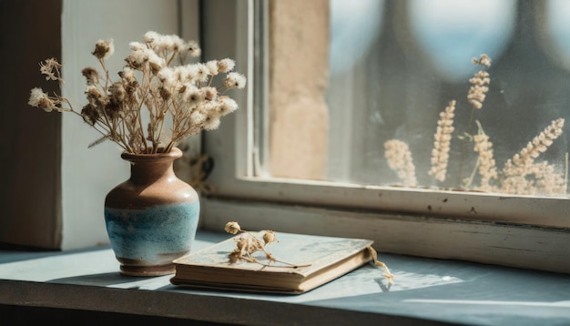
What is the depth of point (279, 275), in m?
1.62
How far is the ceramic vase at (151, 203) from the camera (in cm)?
166.0
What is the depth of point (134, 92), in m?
1.66
